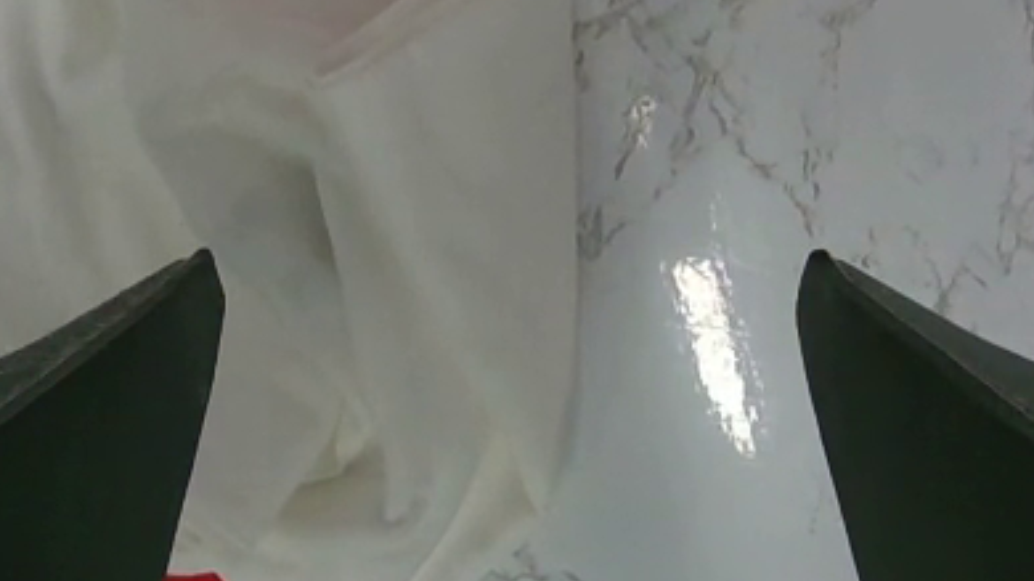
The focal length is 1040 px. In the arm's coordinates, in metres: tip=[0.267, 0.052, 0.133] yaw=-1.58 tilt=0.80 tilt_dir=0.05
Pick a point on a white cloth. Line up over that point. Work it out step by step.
White cloth: pixel (125, 30)
Going straight down, the gripper lands at: (538, 188)
Error right in the image ~ -0.107 m
Error up in the image ~ 0.042 m
Image right, in the arm's axes = (cos(yaw), sin(yaw)) = (cos(-1.58), sin(-1.58)) = (-0.009, -1.000)
Image up, in the arm's axes = (-sin(yaw), cos(yaw)) = (1.000, -0.009)
Move = error right * image right + error up * image up = -0.107 * (-0.009, -1.000) + 0.042 * (1.000, -0.009) = (0.043, 0.107) m
Goal = tip + move = (0.267, 0.052) + (0.043, 0.107) = (0.310, 0.159) m
Length of the move = sqrt(0.043**2 + 0.107**2) = 0.115 m
Lined up already (within 0.02 m)? 0.115 >= 0.02, so no
